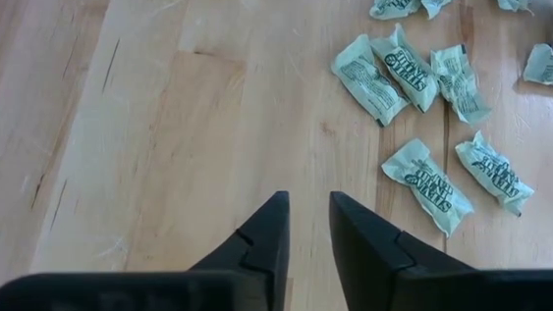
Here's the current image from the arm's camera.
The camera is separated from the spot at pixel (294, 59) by 203 millimeters.
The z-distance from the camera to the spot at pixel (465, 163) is 194 millimeters.
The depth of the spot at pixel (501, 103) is 211 millimeters.
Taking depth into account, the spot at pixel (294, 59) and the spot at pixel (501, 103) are 144 millimeters apart.
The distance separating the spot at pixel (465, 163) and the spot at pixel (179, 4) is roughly 205 millimeters.
